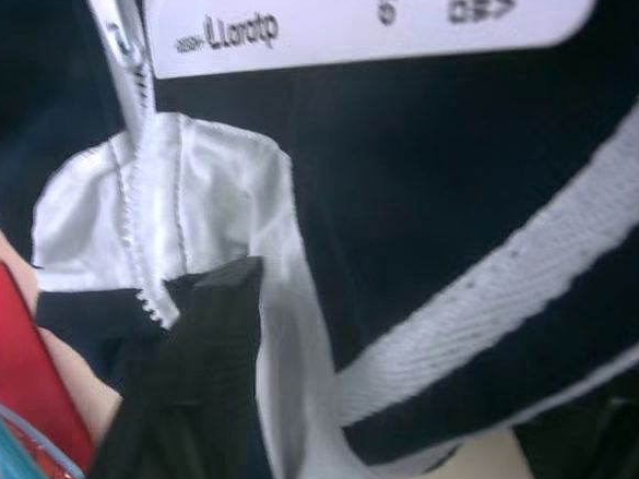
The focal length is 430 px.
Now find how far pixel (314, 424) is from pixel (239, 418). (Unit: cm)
3cm.
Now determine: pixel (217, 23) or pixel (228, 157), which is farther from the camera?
Pixel (228, 157).
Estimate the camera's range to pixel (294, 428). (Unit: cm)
10cm.
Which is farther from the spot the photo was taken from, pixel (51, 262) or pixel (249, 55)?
Pixel (51, 262).
